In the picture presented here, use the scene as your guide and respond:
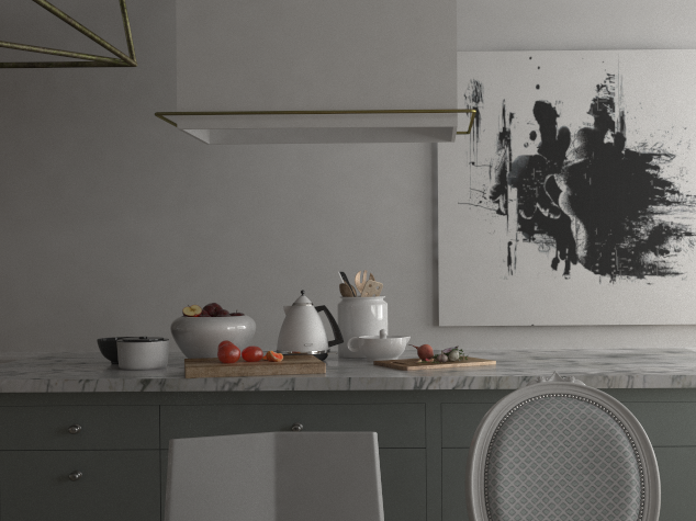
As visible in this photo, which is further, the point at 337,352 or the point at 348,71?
the point at 337,352

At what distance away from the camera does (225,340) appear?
9.78 ft

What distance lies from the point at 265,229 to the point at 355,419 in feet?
6.72

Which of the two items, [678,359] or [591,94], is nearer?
[678,359]

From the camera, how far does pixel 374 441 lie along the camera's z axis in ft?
5.73

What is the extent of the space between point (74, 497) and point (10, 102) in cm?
258

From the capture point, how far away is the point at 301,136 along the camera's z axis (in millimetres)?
3542

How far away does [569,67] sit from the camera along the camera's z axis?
4595 mm

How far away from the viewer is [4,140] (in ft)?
16.0

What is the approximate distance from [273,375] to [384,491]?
0.47 metres

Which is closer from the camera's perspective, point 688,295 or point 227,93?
point 227,93

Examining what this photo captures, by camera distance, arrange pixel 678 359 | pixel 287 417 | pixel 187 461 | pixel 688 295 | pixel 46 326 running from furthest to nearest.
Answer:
pixel 46 326
pixel 688 295
pixel 678 359
pixel 287 417
pixel 187 461

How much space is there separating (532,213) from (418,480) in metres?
2.09

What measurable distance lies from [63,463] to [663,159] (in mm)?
3046

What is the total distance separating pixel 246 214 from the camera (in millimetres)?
4771

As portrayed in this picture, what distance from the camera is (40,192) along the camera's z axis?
4.86 metres

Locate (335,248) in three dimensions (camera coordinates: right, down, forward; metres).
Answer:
(-0.06, -0.06, 4.73)

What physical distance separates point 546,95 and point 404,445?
92.4 inches

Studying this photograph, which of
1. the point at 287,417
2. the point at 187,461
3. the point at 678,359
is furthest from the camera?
the point at 678,359

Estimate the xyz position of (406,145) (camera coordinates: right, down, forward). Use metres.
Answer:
(0.29, -0.56, 4.70)

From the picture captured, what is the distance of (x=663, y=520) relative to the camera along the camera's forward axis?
277 cm

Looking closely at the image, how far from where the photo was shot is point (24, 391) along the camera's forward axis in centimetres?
285

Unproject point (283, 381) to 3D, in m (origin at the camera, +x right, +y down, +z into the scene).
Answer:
(-0.18, 0.34, 2.78)
